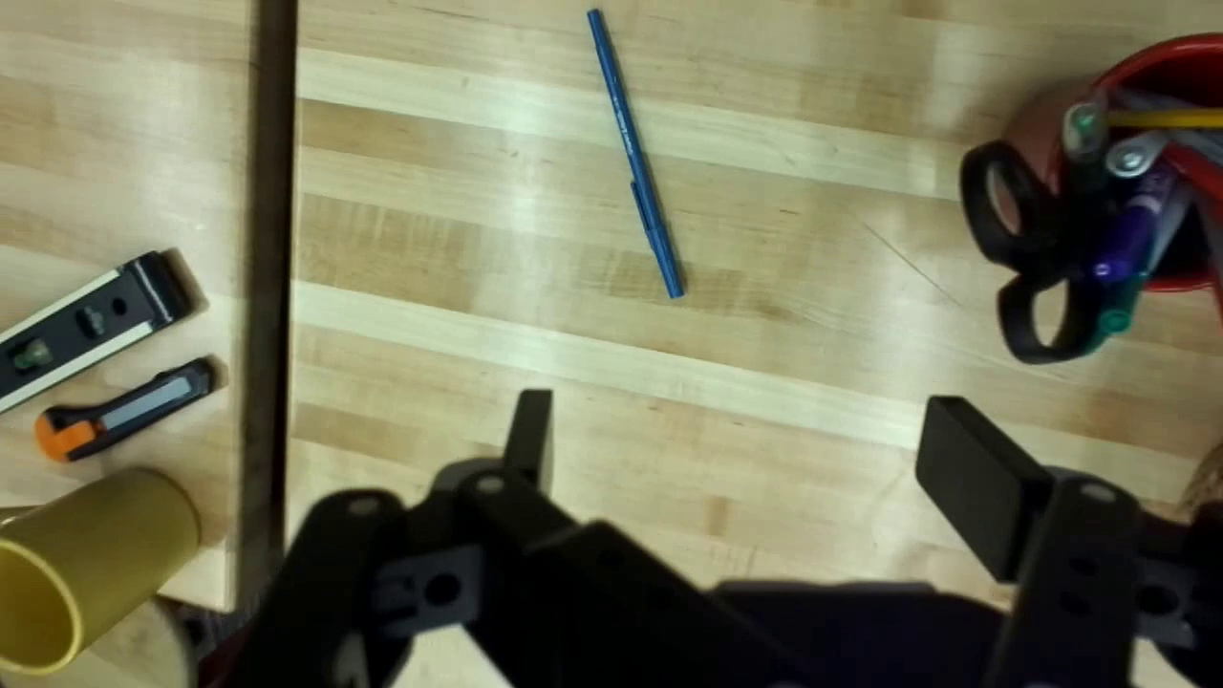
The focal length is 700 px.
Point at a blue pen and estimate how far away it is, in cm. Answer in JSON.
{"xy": [643, 187], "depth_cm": 36.2}
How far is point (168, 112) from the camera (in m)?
0.40
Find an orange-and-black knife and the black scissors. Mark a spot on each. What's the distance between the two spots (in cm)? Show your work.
Orange-and-black knife: pixel (78, 431), depth ~ 45.5 cm
Black scissors: pixel (1042, 249), depth ~ 21.8 cm
Gap in the image plane ~ 48.8 cm
Depth gap = 45.5 - 21.8 = 23.7 cm
Straight-line distance = sqrt(gap in the image plane**2 + depth gap**2) = sqrt(48.8**2 + 23.7**2) = 54.3 cm
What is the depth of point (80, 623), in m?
0.40
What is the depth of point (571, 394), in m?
0.41
